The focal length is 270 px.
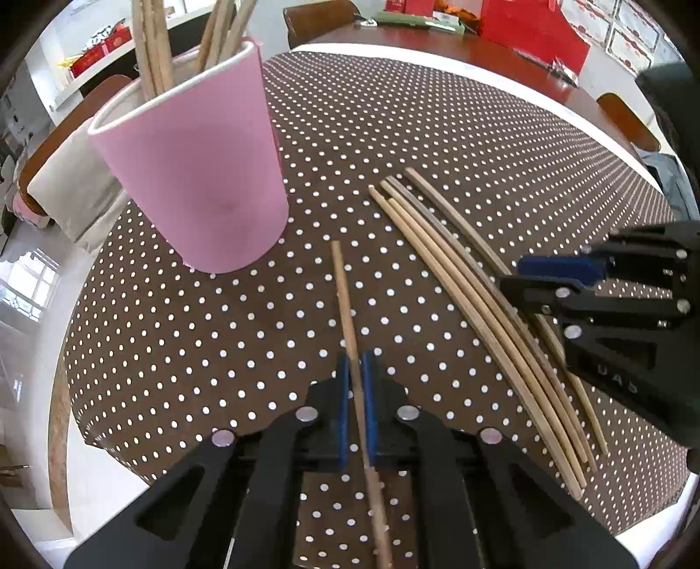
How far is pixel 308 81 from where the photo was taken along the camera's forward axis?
9.89 inches

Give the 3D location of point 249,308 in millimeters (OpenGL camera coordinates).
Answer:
(-56, -8, -141)

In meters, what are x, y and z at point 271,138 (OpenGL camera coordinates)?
(-0.040, 0.077, -0.114)

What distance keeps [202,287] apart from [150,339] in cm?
5.0

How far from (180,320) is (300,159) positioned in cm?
14.4

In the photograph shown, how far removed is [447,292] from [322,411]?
0.326 ft

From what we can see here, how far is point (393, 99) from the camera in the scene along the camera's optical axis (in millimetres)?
232

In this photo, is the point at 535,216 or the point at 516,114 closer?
the point at 535,216

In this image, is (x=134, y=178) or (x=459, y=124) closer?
(x=134, y=178)

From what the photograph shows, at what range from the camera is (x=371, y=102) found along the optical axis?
8.96 inches

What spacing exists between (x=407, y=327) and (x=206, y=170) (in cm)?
11.9

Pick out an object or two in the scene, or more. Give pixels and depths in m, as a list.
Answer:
- single tan wooden chopstick (345, 301): 0.140 m
- pink tapered paper cup (192, 174): 0.080 m

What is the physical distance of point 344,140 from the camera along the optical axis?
0.647 feet

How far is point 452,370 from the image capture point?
0.13m

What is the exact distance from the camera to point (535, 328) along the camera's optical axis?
13.9cm

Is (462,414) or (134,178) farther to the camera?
(462,414)

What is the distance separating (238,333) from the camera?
136mm

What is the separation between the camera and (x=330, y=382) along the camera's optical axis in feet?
0.31
